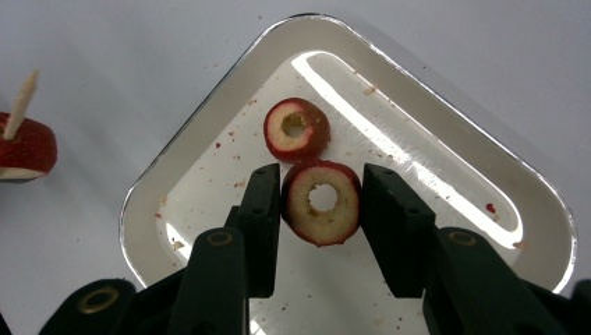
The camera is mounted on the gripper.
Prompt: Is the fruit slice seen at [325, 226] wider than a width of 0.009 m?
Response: yes

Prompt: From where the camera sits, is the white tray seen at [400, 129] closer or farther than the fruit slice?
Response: farther

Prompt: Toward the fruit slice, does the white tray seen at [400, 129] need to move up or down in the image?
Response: down

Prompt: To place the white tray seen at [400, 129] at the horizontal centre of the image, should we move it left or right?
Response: left

